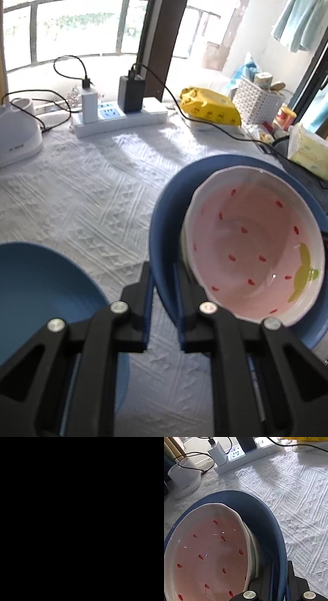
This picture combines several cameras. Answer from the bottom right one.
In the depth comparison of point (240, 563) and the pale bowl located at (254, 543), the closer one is the pale bowl located at (254, 543).
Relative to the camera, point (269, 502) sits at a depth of 11.3 inches.
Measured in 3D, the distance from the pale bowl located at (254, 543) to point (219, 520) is 2.2 inches.
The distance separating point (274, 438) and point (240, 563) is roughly 13.4 inches.
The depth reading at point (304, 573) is 7.4 inches.
